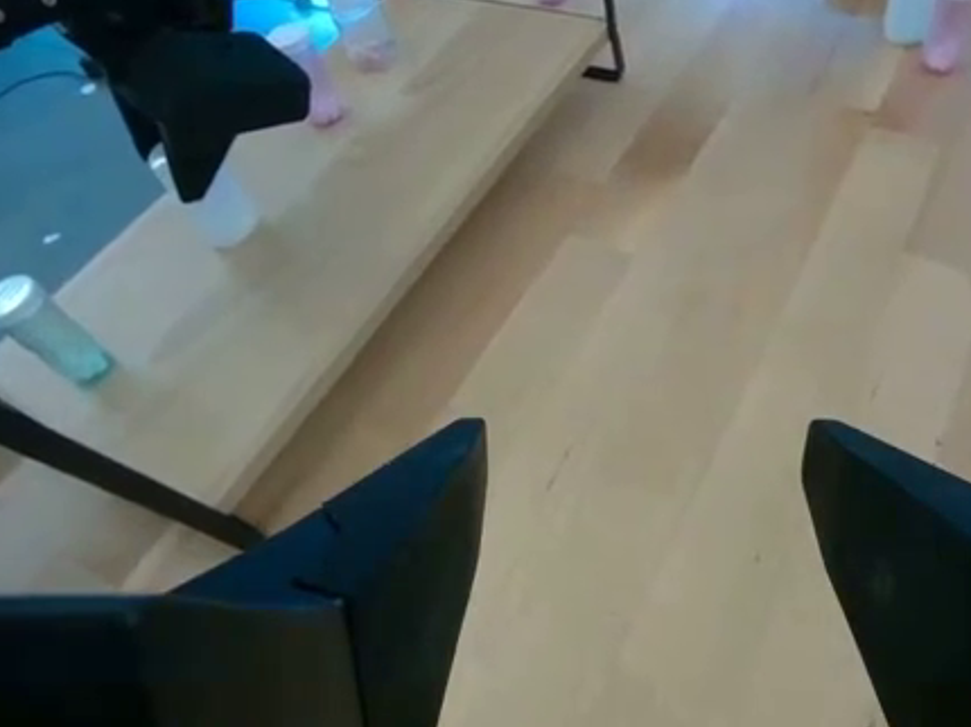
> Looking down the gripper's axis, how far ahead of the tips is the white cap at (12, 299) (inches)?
Approximately 8.8 inches.
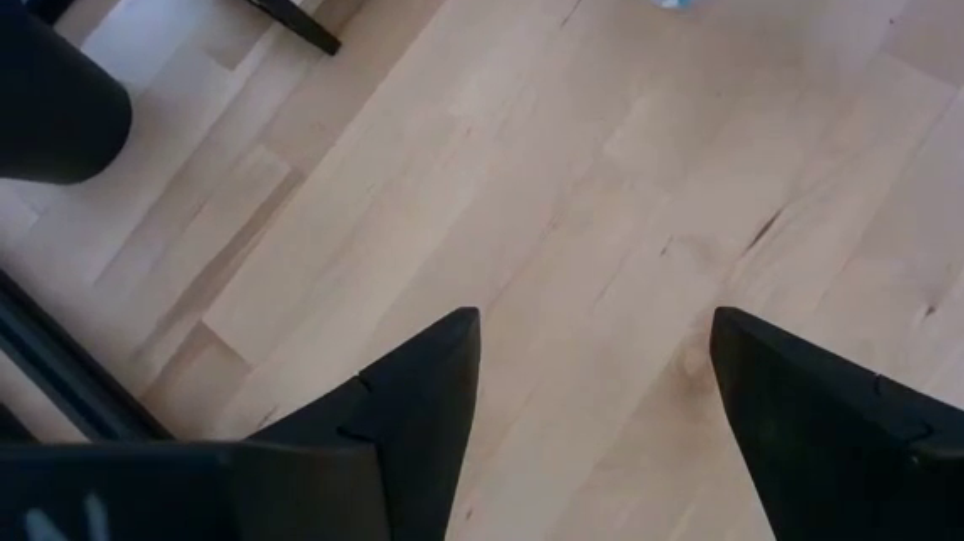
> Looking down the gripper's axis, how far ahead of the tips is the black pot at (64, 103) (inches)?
Approximately 8.9 inches.
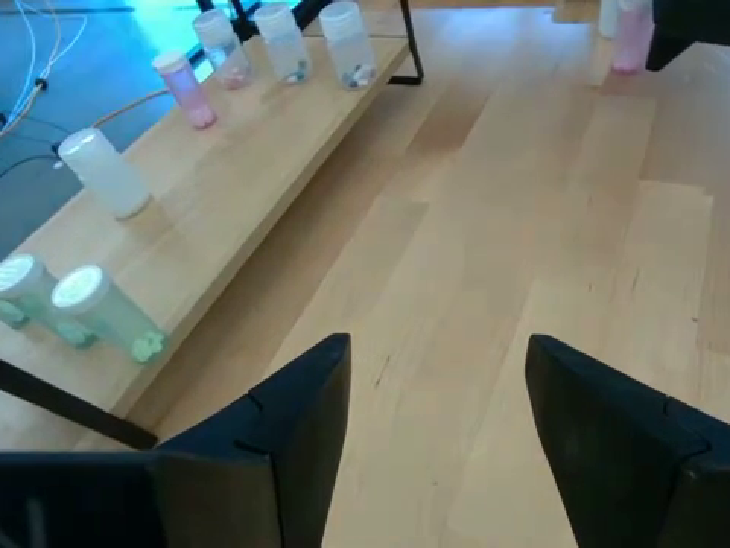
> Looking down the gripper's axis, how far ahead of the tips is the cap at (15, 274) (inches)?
Approximately 5.9 inches.
